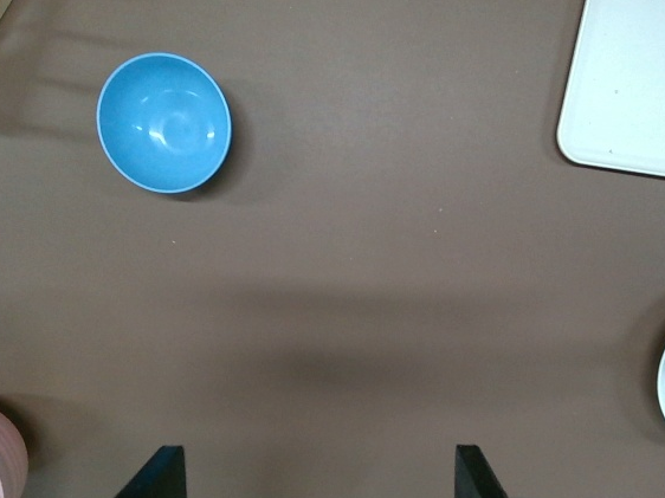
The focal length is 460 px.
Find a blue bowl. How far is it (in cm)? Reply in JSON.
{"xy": [163, 117], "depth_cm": 49.1}
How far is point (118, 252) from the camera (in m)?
0.532
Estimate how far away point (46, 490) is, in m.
0.592
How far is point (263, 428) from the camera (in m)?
0.574
